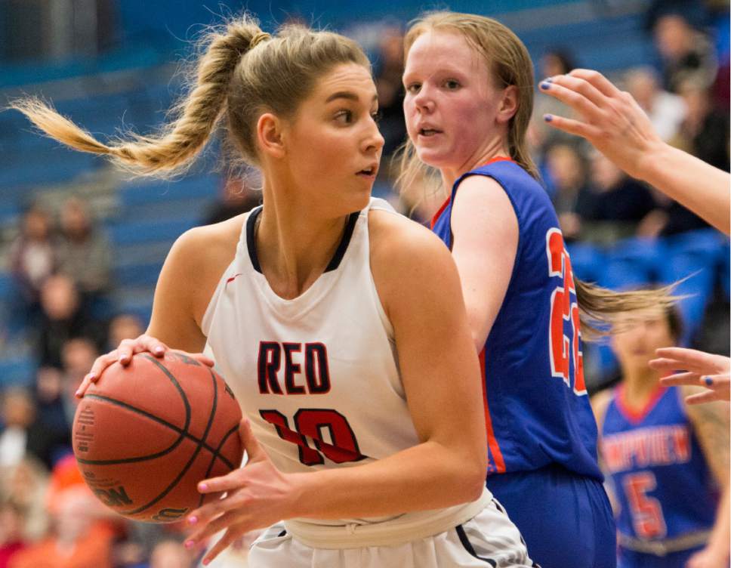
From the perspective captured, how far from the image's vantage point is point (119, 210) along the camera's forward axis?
26.3 m

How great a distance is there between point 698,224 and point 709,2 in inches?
206

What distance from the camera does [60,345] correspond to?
19595mm

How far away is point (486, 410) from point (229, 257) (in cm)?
79

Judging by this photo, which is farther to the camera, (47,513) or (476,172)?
(47,513)

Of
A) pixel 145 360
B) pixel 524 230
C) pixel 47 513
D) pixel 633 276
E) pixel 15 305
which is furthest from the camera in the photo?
pixel 15 305

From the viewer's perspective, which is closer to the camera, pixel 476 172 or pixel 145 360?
pixel 145 360

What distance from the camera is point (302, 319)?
17.1 feet

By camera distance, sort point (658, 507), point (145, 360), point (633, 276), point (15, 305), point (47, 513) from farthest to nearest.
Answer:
point (15, 305) > point (47, 513) > point (633, 276) > point (658, 507) > point (145, 360)

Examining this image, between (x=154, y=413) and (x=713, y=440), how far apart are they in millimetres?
5323

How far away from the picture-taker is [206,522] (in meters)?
4.21

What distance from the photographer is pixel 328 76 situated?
5085 millimetres

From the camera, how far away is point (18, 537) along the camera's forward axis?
16874 millimetres

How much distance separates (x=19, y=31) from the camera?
2975 cm

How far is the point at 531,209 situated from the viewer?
592cm

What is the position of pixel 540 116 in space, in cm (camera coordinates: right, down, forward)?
(134, -129, 1715)

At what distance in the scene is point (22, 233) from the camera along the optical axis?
22.6 m

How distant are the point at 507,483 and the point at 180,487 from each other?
48.8 inches

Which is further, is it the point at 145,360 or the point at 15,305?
the point at 15,305

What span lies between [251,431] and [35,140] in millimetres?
24375

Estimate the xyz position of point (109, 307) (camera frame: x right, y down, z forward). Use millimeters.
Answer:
(-2432, 226, 21228)

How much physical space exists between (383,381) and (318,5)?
21.5 meters

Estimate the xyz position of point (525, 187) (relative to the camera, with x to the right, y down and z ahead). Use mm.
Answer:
(428, -258, 5976)
